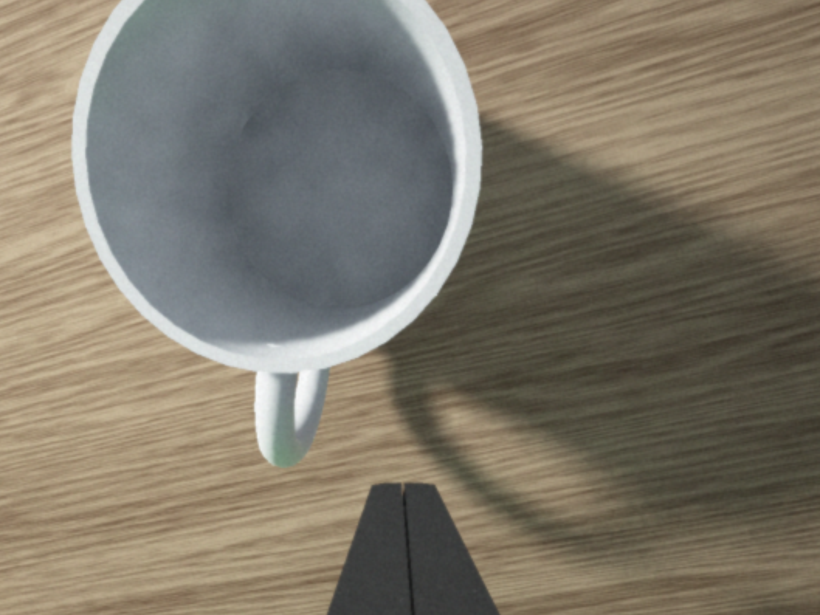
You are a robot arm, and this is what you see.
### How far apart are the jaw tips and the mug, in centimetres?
approx. 11.6 cm

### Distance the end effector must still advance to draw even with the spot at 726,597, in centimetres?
approx. 1.7 cm

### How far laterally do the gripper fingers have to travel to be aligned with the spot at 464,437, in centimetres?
right: 2.9 cm

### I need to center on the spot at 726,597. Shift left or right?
right

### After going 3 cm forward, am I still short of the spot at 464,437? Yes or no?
yes

